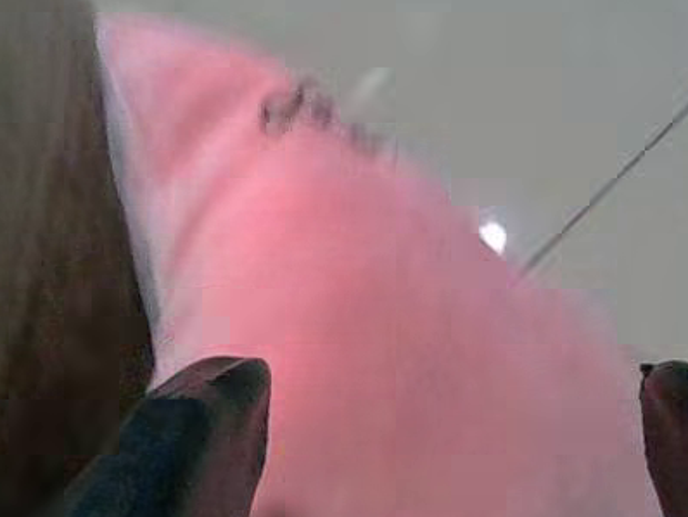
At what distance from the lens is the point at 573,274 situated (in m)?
0.51

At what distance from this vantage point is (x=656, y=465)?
0.315 feet

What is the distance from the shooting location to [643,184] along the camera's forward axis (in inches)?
21.49

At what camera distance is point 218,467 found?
0.08 m

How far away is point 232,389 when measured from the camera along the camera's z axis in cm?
9.2

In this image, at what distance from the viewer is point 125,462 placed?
7.0 cm

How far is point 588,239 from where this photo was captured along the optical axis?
52.8 cm

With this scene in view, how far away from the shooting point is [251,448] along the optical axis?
0.10 meters
